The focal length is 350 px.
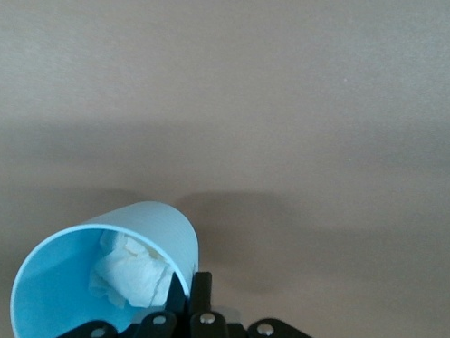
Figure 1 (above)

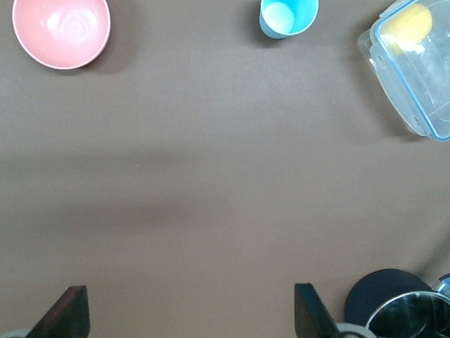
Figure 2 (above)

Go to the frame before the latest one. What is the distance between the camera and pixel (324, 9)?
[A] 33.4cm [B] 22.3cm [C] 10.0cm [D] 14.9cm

B

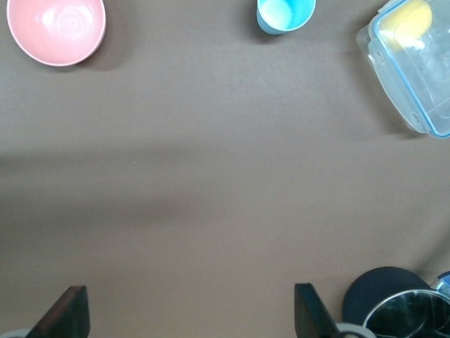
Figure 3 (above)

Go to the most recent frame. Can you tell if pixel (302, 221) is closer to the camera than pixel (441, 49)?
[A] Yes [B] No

B

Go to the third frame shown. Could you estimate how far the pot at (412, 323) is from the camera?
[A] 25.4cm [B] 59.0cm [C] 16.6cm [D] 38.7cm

B

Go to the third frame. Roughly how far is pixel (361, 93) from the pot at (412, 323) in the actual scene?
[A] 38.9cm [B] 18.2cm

A

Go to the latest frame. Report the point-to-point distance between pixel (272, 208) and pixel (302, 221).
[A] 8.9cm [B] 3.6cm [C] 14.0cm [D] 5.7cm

D

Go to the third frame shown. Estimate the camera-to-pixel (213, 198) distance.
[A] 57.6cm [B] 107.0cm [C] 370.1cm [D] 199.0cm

A

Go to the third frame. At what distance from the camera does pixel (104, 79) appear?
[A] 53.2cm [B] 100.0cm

A

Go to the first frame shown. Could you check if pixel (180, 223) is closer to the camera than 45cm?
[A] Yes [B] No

A

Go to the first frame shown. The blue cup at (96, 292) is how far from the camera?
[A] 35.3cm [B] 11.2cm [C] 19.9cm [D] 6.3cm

C

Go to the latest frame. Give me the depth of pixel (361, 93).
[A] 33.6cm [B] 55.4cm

B

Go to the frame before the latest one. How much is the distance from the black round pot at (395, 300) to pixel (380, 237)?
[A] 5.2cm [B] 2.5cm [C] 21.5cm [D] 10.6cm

D

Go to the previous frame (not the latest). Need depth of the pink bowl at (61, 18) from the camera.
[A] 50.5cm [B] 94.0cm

A

